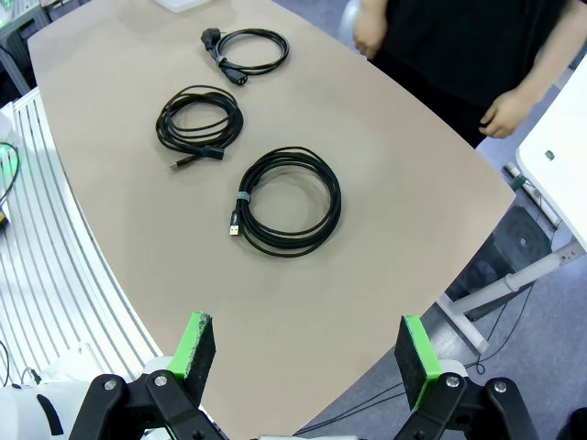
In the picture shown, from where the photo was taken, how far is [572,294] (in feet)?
4.489

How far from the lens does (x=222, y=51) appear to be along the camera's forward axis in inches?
23.52

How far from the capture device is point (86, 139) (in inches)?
19.42

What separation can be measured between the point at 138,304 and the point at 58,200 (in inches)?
16.30

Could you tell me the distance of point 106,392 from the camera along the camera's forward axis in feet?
0.260

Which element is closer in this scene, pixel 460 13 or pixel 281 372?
pixel 281 372

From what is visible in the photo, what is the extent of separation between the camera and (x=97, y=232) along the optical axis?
42.6cm

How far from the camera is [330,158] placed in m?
0.503

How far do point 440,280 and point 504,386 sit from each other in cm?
37.8

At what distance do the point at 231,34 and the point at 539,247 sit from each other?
1.188 m

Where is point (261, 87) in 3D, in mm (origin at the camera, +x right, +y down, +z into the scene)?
(-60, -251, 560)

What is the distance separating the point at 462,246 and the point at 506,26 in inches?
17.82

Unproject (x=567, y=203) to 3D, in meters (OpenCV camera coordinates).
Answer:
(0.570, -0.049, 0.527)

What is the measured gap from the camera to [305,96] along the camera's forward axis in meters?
0.556

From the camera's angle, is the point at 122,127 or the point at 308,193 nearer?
the point at 308,193

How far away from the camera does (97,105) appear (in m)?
0.528

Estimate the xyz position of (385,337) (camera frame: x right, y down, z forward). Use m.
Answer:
(0.115, 0.141, 0.396)

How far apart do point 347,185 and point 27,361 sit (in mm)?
681

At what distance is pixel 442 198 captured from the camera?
48.9 centimetres

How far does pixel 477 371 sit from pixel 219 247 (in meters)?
1.332

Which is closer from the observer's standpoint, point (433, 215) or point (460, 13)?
point (433, 215)

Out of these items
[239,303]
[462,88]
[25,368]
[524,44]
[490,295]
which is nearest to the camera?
[239,303]

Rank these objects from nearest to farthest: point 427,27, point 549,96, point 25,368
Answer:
point 25,368, point 427,27, point 549,96
